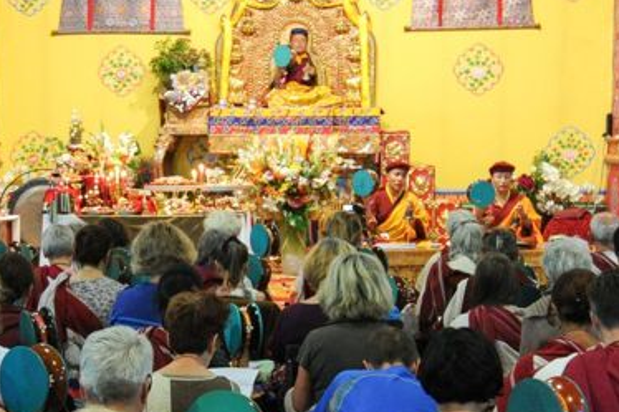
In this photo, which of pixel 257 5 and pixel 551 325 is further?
pixel 257 5

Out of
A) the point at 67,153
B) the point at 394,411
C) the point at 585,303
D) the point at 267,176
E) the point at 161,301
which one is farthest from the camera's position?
the point at 67,153

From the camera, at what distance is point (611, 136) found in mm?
17200

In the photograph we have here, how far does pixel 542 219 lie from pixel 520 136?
13.5 feet

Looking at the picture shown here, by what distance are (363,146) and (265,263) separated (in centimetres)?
564

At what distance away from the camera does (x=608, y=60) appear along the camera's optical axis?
17.8 metres

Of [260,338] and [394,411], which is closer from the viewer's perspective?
[394,411]

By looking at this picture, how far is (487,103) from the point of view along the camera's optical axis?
58.8ft

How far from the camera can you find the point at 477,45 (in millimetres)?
17929

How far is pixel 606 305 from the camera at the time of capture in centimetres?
487

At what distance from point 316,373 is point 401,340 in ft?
3.12

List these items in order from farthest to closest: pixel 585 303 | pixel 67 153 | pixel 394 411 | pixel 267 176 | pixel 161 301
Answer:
1. pixel 67 153
2. pixel 267 176
3. pixel 161 301
4. pixel 585 303
5. pixel 394 411

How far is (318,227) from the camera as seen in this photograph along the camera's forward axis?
13.0 metres

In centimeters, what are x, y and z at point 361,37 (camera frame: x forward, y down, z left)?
(1758, -185, -57)

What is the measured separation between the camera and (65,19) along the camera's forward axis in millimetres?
18115

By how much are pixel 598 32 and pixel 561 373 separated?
43.8 feet

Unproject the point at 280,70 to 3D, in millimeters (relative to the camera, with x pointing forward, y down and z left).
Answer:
(17566, -1492, 320)

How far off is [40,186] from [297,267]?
371 centimetres

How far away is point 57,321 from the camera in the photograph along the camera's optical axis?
734 centimetres

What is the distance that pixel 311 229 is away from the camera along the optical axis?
12950 mm

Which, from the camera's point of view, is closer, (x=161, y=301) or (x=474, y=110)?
(x=161, y=301)

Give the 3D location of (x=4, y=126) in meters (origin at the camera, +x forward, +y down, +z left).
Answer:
(18.10, -0.90, 3.48)

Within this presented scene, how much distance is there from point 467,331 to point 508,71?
13.8 meters
